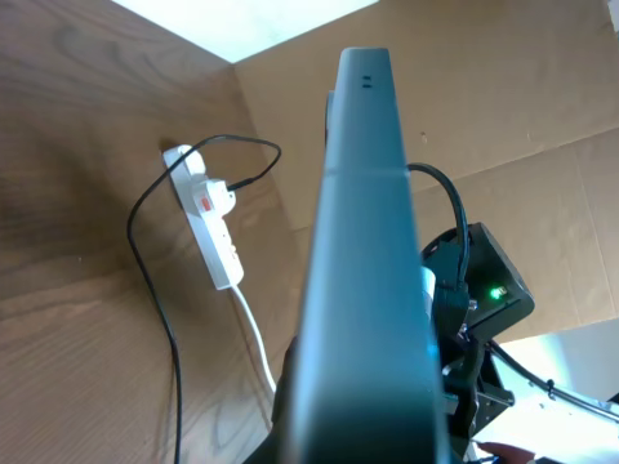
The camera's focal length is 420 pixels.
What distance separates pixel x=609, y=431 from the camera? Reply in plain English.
The estimated depth of pixel x=609, y=431 from the camera is 13.1 inches.
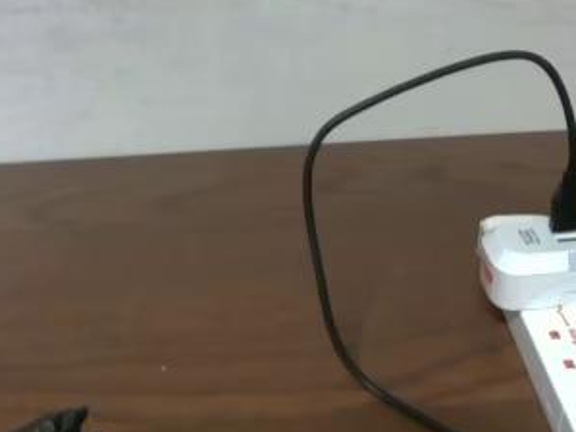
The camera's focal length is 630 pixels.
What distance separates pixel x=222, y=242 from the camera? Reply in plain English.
The estimated depth of pixel x=222, y=242 from the camera is 18.9 inches.
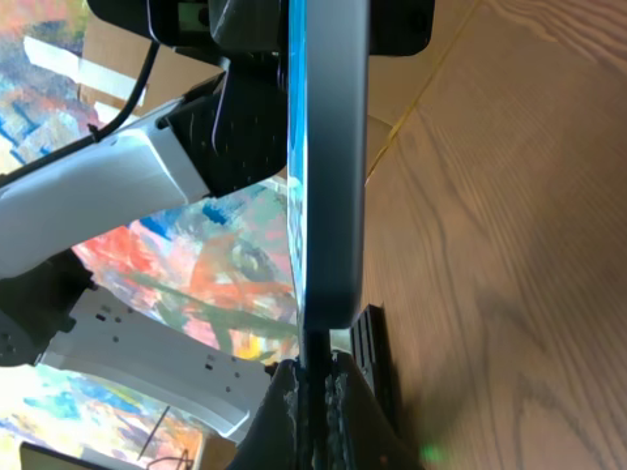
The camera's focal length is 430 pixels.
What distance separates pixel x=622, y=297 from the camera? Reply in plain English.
The estimated depth of pixel x=622, y=297 from the camera is 11.5 inches.
